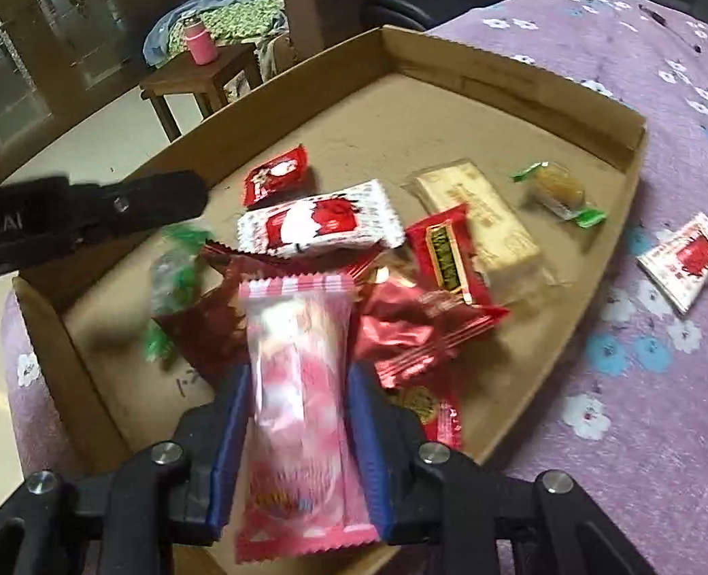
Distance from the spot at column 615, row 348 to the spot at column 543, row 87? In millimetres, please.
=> I get 161 mm.
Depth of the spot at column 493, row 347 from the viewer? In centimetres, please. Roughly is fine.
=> Maybe 16 cm.
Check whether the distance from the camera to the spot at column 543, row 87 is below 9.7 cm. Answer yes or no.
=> No
